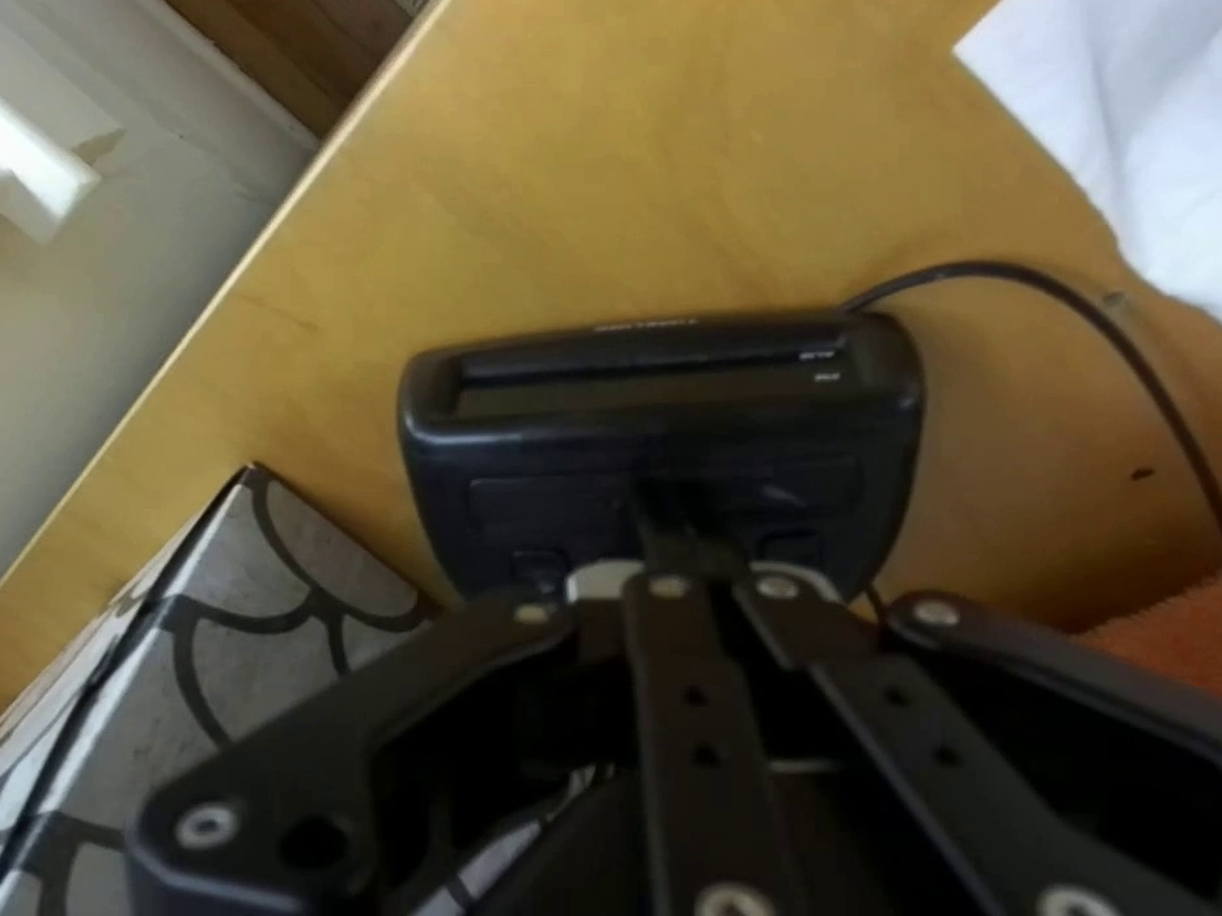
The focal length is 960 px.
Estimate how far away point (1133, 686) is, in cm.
10.6
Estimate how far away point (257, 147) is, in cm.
81.5
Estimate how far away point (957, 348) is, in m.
0.198
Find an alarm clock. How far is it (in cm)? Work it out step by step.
Location: (637, 406)
Opposite edges: (403, 454), (917, 453)
Span in the image = sqrt((917 - 403)**2 + (454 - 453)**2) = 514 px
Real span ~ 9.3 cm
Distance from the camera = focal length * real span / span in the image = 960 * 9.3 / 514 = 17.4 cm
